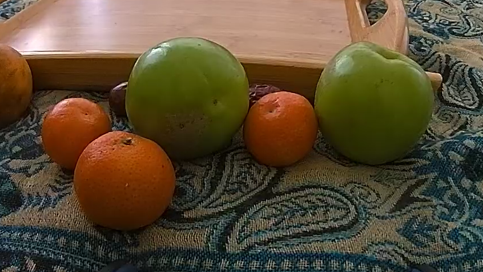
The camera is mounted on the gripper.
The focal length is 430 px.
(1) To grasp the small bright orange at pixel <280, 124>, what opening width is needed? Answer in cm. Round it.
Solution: 3
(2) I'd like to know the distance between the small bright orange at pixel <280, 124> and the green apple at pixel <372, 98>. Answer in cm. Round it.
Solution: 4
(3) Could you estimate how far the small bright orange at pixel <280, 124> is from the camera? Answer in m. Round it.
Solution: 0.19
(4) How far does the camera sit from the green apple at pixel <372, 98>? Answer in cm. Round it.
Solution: 18
